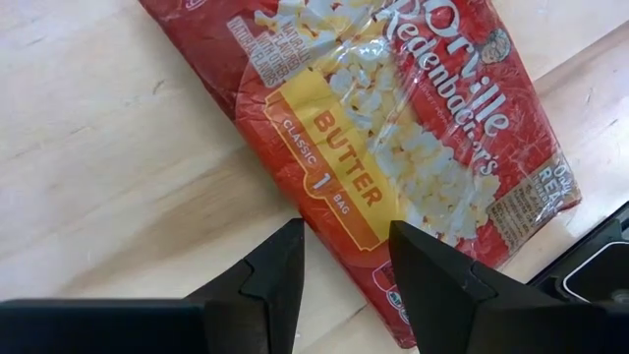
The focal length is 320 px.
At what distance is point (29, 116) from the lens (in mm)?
94

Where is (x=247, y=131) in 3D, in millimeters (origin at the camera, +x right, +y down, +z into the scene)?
(-21, -15, 95)

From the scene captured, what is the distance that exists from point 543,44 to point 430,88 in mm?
96

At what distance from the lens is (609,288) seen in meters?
0.134

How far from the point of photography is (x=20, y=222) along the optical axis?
98 mm

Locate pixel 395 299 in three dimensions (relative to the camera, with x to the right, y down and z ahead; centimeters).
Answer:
(2.7, 4.1, 11.0)

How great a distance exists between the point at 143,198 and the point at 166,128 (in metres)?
0.025

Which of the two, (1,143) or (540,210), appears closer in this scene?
(1,143)

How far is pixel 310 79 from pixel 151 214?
70 mm

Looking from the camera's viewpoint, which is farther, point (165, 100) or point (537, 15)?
point (537, 15)

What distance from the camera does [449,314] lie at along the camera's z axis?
0.064 metres

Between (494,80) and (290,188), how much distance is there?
0.269 ft

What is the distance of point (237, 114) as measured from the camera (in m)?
0.093

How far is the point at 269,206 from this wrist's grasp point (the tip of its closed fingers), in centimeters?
3.1

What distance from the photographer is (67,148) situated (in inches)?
3.89

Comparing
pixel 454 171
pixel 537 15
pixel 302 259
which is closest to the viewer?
pixel 302 259

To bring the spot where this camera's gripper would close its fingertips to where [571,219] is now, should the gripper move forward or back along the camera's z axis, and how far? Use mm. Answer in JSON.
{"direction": "forward", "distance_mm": 55}

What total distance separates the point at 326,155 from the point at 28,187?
0.304 ft

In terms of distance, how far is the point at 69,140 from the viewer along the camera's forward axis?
0.323 feet

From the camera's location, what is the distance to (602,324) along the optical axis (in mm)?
35

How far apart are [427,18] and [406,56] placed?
0.015 m

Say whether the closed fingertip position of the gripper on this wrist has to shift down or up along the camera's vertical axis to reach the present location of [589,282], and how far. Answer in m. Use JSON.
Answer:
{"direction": "down", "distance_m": 0.026}

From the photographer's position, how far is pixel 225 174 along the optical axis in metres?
0.113

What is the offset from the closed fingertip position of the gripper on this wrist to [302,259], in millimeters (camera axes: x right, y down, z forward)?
(-14, 4, -17)

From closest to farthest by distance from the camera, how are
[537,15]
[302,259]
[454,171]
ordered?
[302,259], [454,171], [537,15]

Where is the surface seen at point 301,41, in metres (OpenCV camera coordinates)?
(-0.005, -0.041, 0.093)

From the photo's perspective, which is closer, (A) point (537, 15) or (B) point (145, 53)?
(B) point (145, 53)
